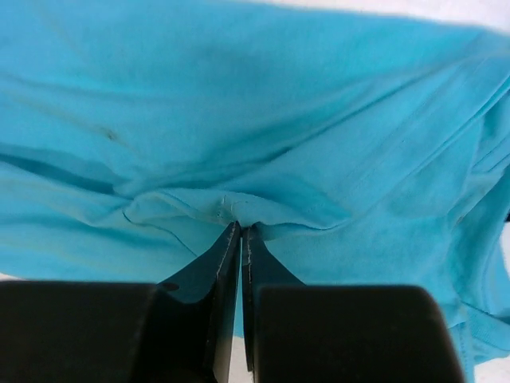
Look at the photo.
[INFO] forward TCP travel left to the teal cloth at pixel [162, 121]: 2.2 inches
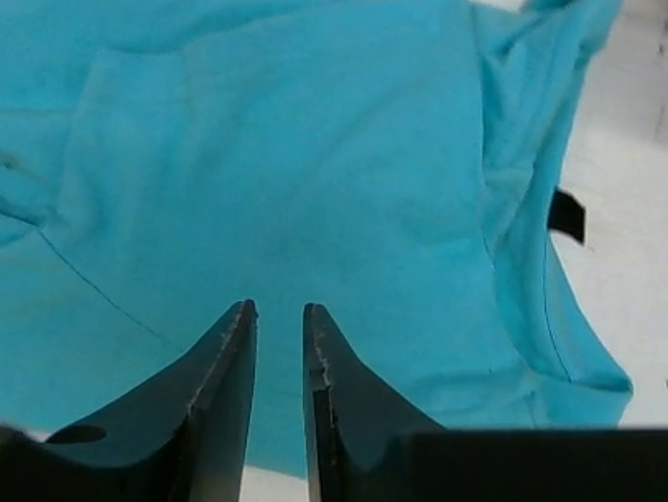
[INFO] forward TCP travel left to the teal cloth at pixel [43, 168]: 4.2 inches
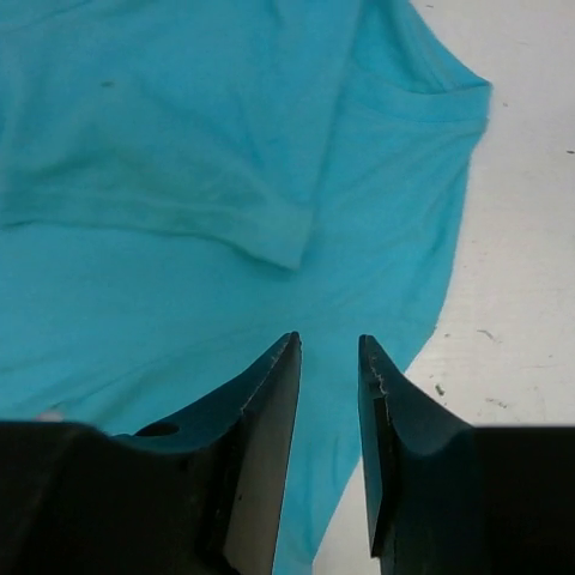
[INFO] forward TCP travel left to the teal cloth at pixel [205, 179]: 4.6 inches
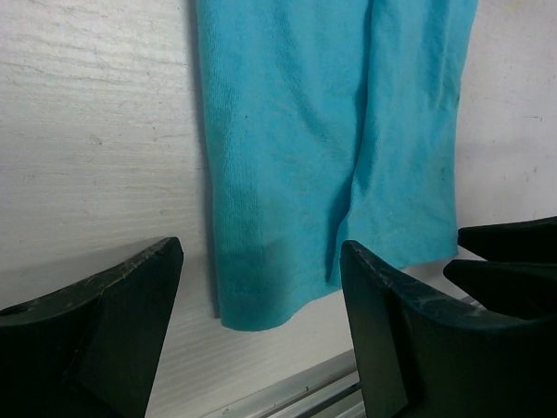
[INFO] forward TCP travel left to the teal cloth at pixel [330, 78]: 3.1 inches
